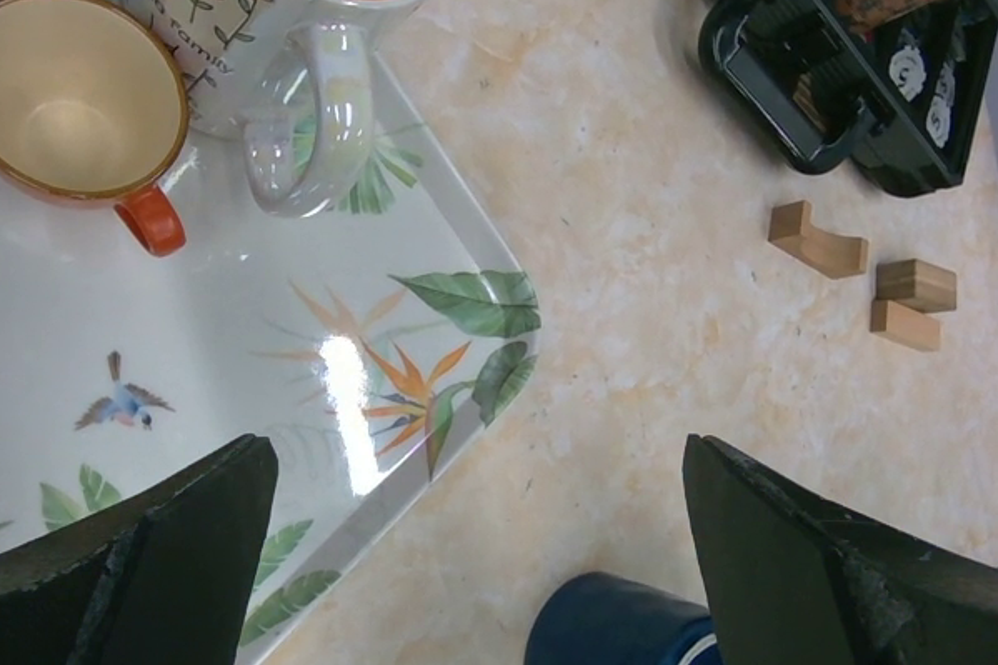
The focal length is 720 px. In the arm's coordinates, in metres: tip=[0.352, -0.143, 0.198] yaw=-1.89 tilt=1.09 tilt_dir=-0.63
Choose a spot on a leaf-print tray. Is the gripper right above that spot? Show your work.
Leaf-print tray: pixel (10, 365)
Spot straight below the gripper: (264, 457)
Offset right in the image ≈ -0.093 m
Offset up in the image ≈ 0.032 m
Image right, in the arm's axes = (cos(yaw), sin(yaw)) = (cos(-1.89), sin(-1.89)) = (-0.314, -0.949)
Image up, in the arm's axes = (-sin(yaw), cos(yaw)) = (0.949, -0.314)
Move = offset right × image right + offset up × image up = -0.093 × (-0.314, -0.949) + 0.032 × (0.949, -0.314) = (0.060, 0.078) m
New position = tip + move = (0.352, -0.143) + (0.060, 0.078) = (0.412, -0.065) m
Length of the move = √(0.060² + 0.078²) = 0.098 m
Lined up (within 0.02 m)? 0.098 ≥ 0.02, so no
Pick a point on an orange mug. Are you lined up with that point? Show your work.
Orange mug: pixel (65, 77)
Spot straight below the gripper: (264, 457)
Offset right in the image ≈ -0.083 m
Offset up in the image ≈ 0.133 m
Image right, in the arm's axes = (cos(yaw), sin(yaw)) = (cos(-1.89), sin(-1.89)) = (-0.314, -0.949)
Image up, in the arm's axes = (-sin(yaw), cos(yaw)) = (0.949, -0.314)
Move = offset right × image right + offset up × image up = -0.083 × (-0.314, -0.949) + 0.133 × (0.949, -0.314) = (0.152, 0.037) m
New position = tip + move = (0.352, -0.143) + (0.152, 0.037) = (0.504, -0.106) m
Length of the move = √(0.152² + 0.037²) = 0.156 m
Lined up (within 0.02 m)? 0.156 ≥ 0.02, so no
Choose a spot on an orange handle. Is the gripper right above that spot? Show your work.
Orange handle: pixel (149, 215)
Spot straight below the gripper: (264, 457)
Offset right in the image ≈ -0.055 m
Offset up in the image ≈ 0.078 m
Image right, in the arm's axes = (cos(yaw), sin(yaw)) = (cos(-1.89), sin(-1.89)) = (-0.314, -0.949)
Image up, in the arm's axes = (-sin(yaw), cos(yaw)) = (0.949, -0.314)
Move = offset right × image right + offset up × image up = -0.055 × (-0.314, -0.949) + 0.078 × (0.949, -0.314) = (0.091, 0.028) m
New position = tip + move = (0.352, -0.143) + (0.091, 0.028) = (0.443, -0.115) m
Length of the move = √(0.091² + 0.028²) = 0.095 m
Lined up (within 0.02 m)? 0.095 ≥ 0.02, so no
